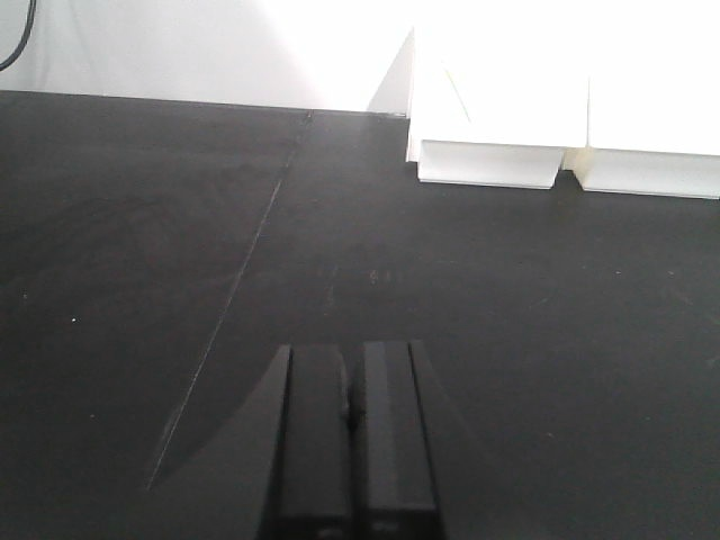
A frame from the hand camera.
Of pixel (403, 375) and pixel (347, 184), pixel (403, 375) is higher.
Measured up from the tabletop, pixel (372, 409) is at seventeen centimetres.
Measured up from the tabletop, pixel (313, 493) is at seventeen centimetres.
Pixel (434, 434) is seventeen centimetres above the tabletop.
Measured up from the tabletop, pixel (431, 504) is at eighteen centimetres.
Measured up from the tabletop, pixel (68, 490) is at zero centimetres.
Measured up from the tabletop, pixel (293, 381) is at seventeen centimetres.
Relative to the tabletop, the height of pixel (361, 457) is seventeen centimetres.
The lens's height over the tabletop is twenty-four centimetres.
